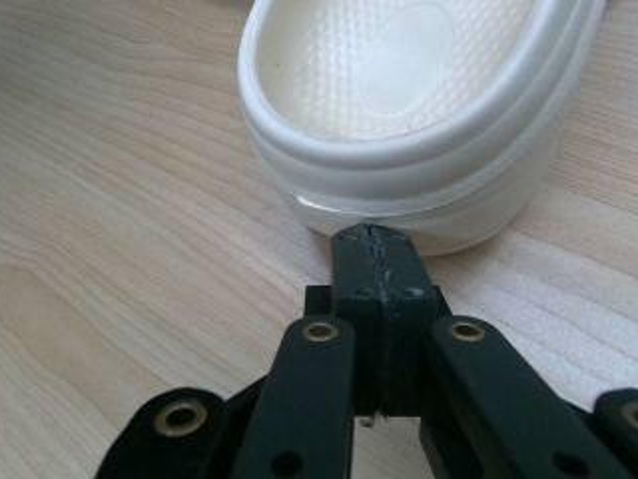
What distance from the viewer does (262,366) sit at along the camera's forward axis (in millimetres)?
140

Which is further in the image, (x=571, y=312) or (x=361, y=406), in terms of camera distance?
(x=571, y=312)

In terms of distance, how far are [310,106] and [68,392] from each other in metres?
0.132

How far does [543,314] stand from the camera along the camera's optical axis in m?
0.123

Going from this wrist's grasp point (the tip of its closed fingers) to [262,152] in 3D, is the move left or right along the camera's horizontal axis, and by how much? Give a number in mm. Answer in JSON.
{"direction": "left", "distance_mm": 27}

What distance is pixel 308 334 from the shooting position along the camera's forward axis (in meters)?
0.072

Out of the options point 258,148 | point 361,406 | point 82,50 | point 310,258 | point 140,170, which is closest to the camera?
point 361,406

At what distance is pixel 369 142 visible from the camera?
8.9cm

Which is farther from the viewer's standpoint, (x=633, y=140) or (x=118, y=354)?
(x=118, y=354)

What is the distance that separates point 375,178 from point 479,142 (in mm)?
22

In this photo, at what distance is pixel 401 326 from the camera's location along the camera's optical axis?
0.076m

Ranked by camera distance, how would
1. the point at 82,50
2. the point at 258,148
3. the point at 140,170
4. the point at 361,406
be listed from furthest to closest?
the point at 82,50 > the point at 140,170 > the point at 258,148 > the point at 361,406

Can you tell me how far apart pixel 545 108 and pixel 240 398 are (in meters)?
0.081

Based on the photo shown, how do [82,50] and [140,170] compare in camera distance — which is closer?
[140,170]

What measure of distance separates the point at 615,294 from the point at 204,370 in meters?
0.128

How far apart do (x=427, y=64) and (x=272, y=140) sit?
0.153 ft

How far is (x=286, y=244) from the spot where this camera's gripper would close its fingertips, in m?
0.049

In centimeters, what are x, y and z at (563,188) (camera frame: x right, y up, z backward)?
(7.8, 1.6, -13.5)

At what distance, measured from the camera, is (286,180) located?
11.3 cm

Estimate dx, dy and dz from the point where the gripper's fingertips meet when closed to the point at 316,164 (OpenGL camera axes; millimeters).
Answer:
(-13, 23, 16)

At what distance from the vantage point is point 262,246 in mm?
157

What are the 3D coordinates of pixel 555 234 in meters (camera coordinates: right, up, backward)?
(0.072, 0.002, -0.130)

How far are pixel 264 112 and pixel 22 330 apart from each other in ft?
0.468

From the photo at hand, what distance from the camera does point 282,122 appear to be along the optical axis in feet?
0.320

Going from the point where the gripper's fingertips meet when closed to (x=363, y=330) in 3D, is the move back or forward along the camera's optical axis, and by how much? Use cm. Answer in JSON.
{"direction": "back", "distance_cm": 3.4}

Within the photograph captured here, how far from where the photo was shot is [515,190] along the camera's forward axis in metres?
0.100

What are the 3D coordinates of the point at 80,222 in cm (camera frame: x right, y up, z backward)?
(-10.1, 0.7, -18.6)
